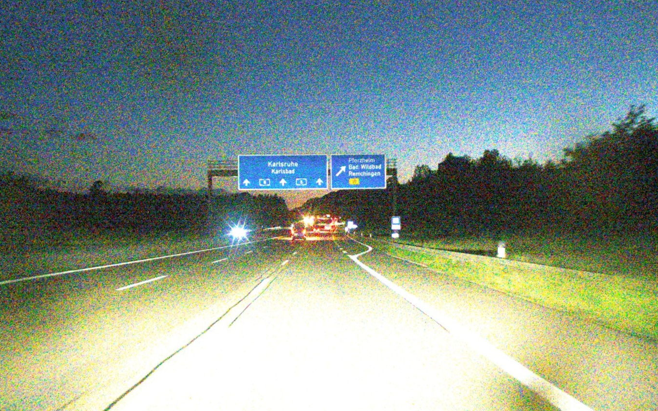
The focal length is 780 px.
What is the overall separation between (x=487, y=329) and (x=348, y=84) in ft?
228

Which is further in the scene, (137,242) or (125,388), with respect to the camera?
(137,242)

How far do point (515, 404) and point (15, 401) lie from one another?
438 centimetres

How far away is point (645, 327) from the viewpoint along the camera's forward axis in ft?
43.0

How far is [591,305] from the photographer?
52.4 ft

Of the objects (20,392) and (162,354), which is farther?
(162,354)

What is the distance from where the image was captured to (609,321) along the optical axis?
45.5ft

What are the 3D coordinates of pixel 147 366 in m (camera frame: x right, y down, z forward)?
(-1.97, 1.67, 8.45)

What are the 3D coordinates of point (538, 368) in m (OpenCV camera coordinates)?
(2.36, 1.75, 8.73)

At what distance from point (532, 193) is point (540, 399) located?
47.5 meters

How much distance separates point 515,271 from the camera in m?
21.7

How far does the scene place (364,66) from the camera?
80003mm

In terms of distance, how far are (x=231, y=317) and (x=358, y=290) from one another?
23.6 ft

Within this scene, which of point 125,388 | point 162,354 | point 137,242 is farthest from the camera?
point 137,242

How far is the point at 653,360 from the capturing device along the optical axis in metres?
9.36

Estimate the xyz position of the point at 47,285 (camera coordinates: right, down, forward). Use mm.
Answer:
(-7330, 1999, 20391)

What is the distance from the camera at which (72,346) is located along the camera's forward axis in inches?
390

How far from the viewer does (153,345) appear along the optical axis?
10.2 metres

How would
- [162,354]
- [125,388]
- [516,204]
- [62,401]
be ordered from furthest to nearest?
[516,204] → [162,354] → [125,388] → [62,401]

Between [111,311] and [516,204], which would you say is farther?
[516,204]

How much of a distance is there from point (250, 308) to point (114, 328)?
3830mm

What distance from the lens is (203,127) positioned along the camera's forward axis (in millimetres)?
80084

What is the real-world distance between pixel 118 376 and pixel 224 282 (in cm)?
1438
